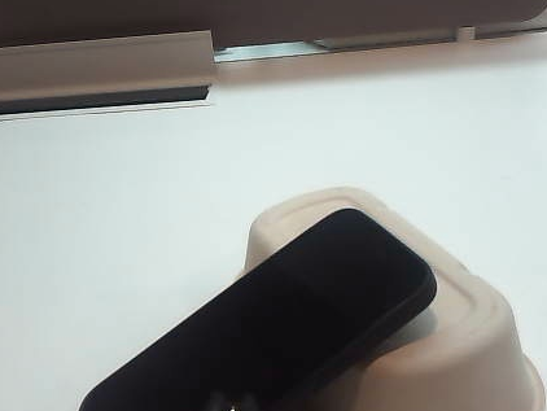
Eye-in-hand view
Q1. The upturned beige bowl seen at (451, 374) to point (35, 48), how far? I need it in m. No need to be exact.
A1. 0.69 m

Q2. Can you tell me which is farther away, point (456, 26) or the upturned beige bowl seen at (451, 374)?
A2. Point (456, 26)

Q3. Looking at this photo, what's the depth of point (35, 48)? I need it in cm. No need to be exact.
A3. 76 cm

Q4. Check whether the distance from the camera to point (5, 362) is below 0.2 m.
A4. No

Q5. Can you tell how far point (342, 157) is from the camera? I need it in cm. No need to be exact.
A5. 52 cm

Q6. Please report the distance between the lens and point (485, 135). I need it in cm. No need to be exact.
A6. 53 cm

